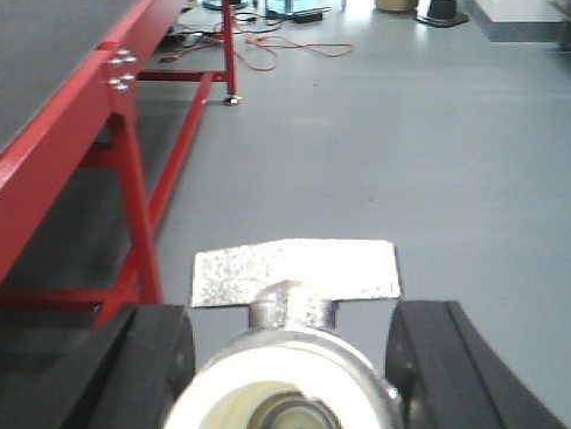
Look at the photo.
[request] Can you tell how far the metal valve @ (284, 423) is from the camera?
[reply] approx. 114 mm
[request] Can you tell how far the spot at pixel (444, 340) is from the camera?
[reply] approx. 103 mm
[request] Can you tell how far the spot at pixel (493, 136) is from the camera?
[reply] approx. 2196 mm
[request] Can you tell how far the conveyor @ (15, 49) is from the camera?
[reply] approx. 1028 mm
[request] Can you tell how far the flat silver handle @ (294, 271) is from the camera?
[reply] approx. 192 mm
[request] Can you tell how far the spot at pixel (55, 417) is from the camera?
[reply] approx. 82 mm
